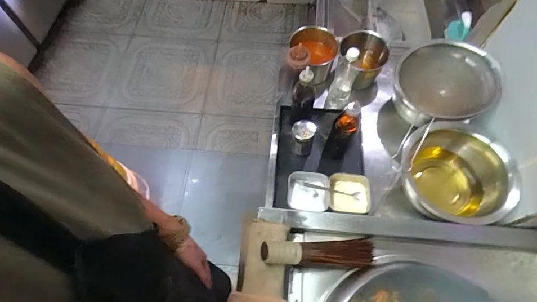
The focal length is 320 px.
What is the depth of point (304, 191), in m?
0.824
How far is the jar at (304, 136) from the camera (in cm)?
90.0
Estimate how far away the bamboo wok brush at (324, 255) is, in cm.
74.3
